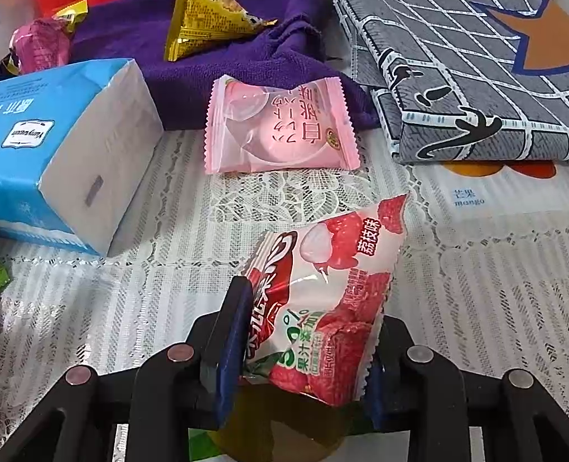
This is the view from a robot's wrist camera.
the spot at pixel (71,318) distance to camera:
4.9 in
nearest to cam (the spot at pixel (351,97)|the spot at pixel (6,129)):
the spot at pixel (6,129)
distance from the spot at pixel (404,264) to the spot at pixel (351,97):
3.9 in
